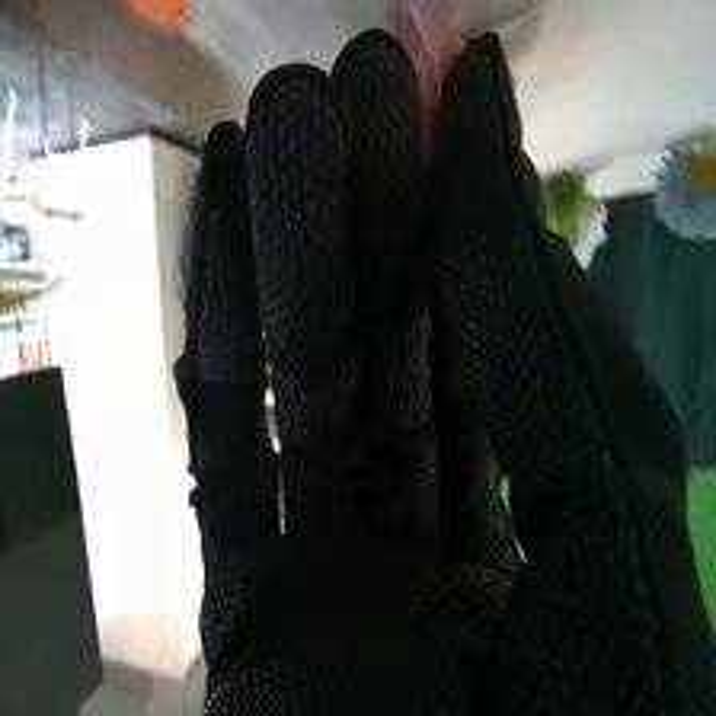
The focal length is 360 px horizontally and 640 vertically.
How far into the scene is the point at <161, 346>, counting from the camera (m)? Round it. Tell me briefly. Approximately 2.6 m.
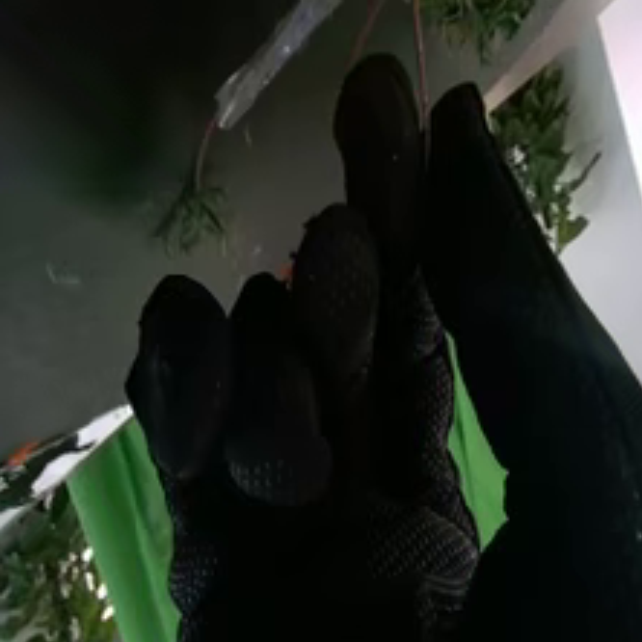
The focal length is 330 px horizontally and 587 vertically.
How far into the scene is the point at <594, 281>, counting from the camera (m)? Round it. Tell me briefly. Approximately 2.8 m.
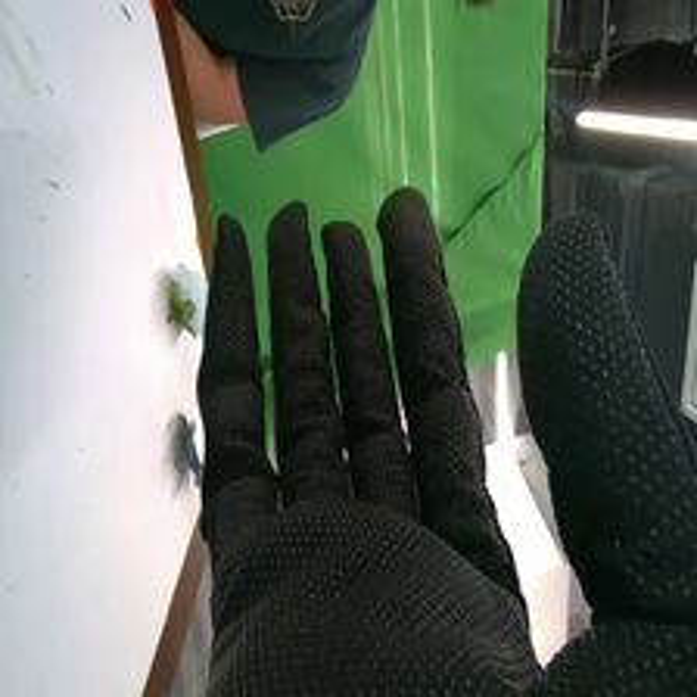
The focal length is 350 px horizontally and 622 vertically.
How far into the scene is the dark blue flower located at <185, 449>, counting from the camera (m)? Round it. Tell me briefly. Approximately 0.4 m.
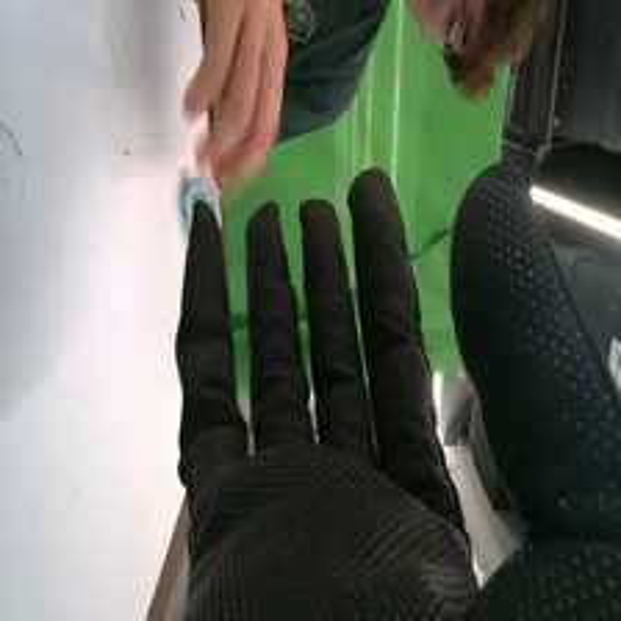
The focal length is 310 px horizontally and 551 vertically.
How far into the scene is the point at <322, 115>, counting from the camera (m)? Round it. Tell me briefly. Approximately 0.9 m.
